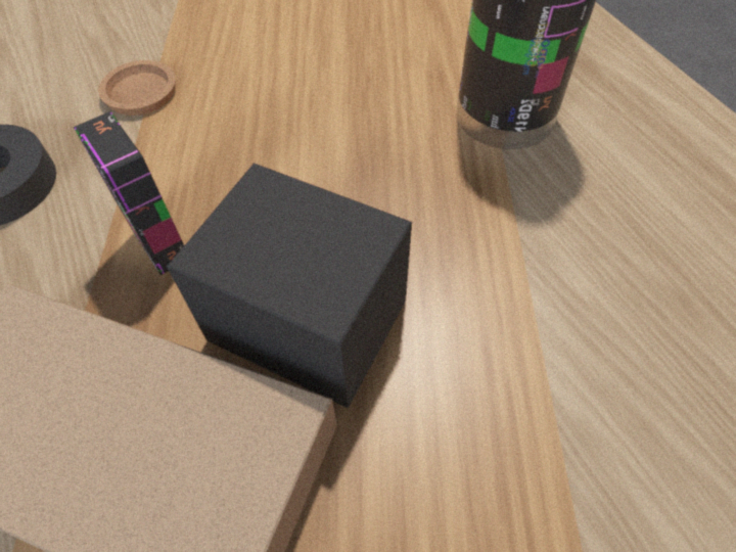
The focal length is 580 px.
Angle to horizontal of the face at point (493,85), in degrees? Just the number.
90
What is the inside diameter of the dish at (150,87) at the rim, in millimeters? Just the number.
42
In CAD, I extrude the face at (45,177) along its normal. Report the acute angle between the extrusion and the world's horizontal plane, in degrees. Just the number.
0
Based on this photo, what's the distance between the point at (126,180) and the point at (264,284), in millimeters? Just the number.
86
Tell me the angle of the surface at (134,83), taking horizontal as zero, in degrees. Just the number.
0
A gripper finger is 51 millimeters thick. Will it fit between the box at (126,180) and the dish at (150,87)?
Yes.
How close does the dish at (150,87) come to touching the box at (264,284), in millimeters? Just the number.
146
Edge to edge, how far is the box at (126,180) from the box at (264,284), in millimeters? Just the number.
38
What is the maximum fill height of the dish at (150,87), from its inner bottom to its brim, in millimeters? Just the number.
6
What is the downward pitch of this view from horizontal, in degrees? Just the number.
56
